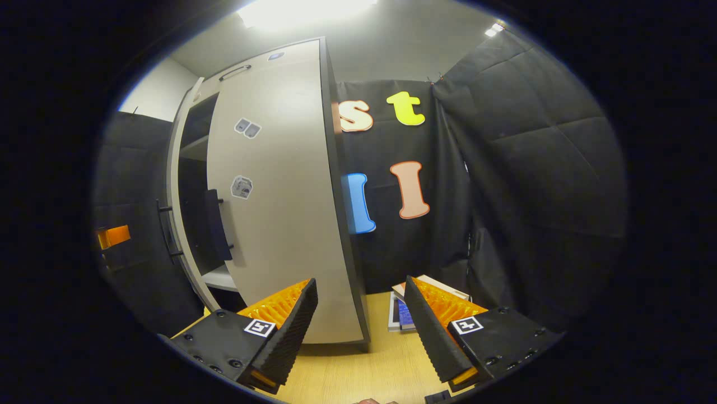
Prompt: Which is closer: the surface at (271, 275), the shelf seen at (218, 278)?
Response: The surface at (271, 275).

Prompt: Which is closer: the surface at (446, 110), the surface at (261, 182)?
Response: The surface at (261, 182).

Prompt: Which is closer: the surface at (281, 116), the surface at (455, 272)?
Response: The surface at (281, 116).

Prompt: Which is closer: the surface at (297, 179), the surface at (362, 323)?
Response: The surface at (297, 179).

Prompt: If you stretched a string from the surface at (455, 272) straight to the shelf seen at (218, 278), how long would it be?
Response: About 109.0 centimetres.

